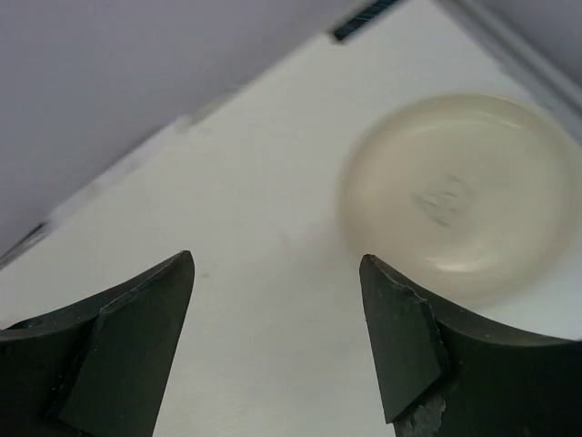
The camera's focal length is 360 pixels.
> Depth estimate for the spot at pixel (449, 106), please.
14.1 inches
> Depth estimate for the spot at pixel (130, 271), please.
18.3 inches
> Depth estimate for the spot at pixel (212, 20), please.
17.4 inches
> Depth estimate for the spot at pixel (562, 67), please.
13.4 inches
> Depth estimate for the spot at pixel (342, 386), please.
12.8 inches
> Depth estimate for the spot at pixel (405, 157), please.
14.3 inches
